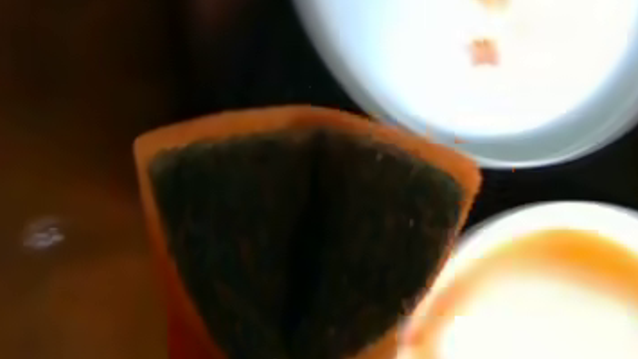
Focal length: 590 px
Along the viewing direction, how far away is the surface at 130,128?
Roughly 222 mm
Not the pixel distance, the real one: how far is the surface at 283,315 from the surface at 399,219?
Roughly 22 mm
From the camera's point of view, is the surface at 432,313 or the surface at 399,219 farther away?
The surface at 432,313
Could you check if the surface at 230,24 is closer to the camera than 400 mm?
Yes
What's the as-the-crow-flies distance from the surface at 230,24 to the surface at 106,131?
Roughly 65 mm
At what distance from the camera does the surface at 283,315 appear?
Roughly 82 mm
